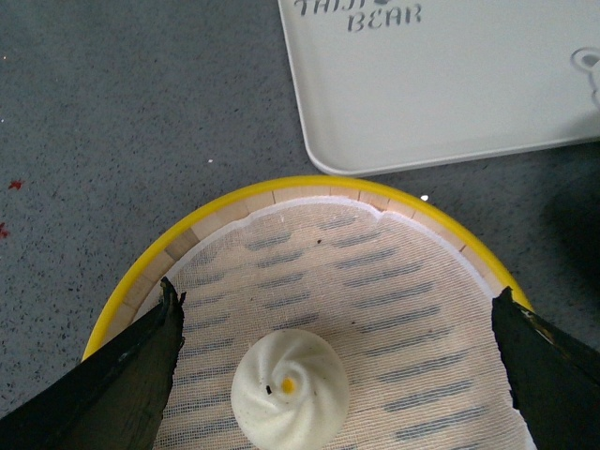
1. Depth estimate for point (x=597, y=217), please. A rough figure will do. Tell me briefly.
The camera depth at point (x=597, y=217) is 260 mm.
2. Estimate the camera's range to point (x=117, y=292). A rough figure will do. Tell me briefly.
Point (x=117, y=292) sits 189 mm from the camera.
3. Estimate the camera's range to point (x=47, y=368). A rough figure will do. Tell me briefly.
From the lens, point (x=47, y=368) is about 235 mm away.
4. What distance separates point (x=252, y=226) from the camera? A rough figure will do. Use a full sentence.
From the viewpoint of this photo, point (x=252, y=226) is 231 mm away.
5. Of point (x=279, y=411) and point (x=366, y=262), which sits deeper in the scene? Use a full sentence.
Checking point (x=279, y=411) against point (x=366, y=262), the farther from the camera turns out to be point (x=366, y=262).
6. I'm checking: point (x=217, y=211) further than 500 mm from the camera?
no
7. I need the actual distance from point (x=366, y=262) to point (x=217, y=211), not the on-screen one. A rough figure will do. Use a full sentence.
The direct distance between point (x=366, y=262) and point (x=217, y=211) works out to 92 mm.
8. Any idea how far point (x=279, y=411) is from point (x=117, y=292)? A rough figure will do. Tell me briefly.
Straight-line distance, point (x=279, y=411) to point (x=117, y=292): 100 mm.
